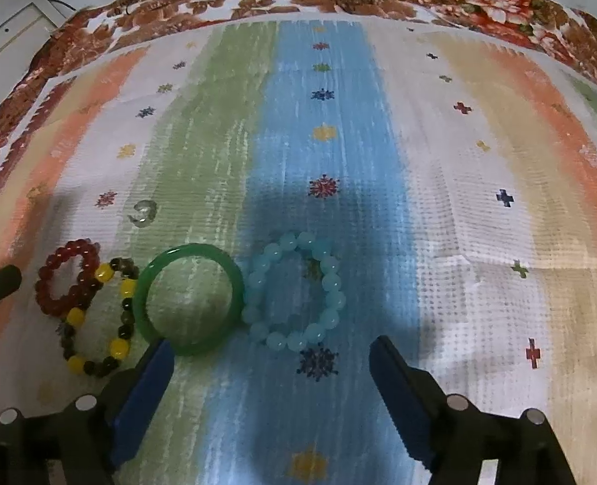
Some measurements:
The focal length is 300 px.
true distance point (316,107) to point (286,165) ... 77 mm
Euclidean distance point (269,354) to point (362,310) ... 59 mm
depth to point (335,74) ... 288 mm
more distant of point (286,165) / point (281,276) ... point (286,165)
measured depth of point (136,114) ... 292 mm
